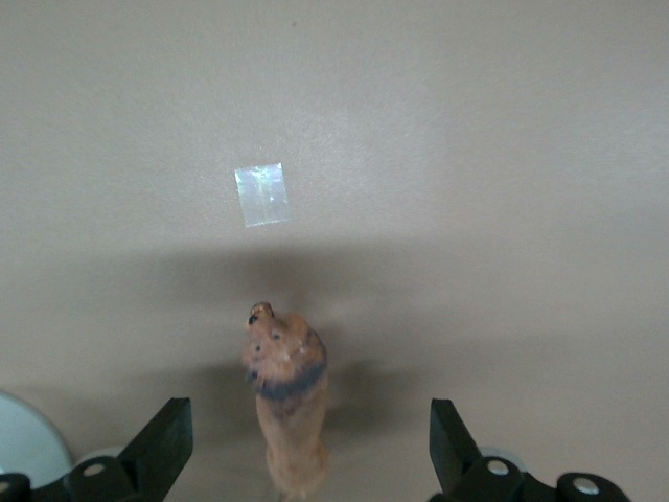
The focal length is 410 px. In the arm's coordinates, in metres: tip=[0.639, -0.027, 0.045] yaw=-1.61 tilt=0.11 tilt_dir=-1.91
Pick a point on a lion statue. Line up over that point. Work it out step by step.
Lion statue: at (289, 403)
Going straight down, the gripper lands at: (312, 408)
Gap right in the image ≈ -0.009 m
Gap up in the image ≈ 0.008 m
Image right, in the arm's axes = (cos(yaw), sin(yaw)) = (cos(-1.61), sin(-1.61)) = (-0.039, -0.999)
Image up, in the arm's axes = (-sin(yaw), cos(yaw)) = (0.999, -0.039)
Move = gap right · image right + gap up · image up = -0.009 · (-0.039, -0.999) + 0.008 · (0.999, -0.039) = (0.008, 0.009) m
New position = tip + move = (0.639, -0.027) + (0.008, 0.009) = (0.647, -0.018) m
Length of the move = √(0.008² + 0.009²) = 0.012 m
Lined up before moving (within 0.02 m)? 0.012 < 0.02, so yes
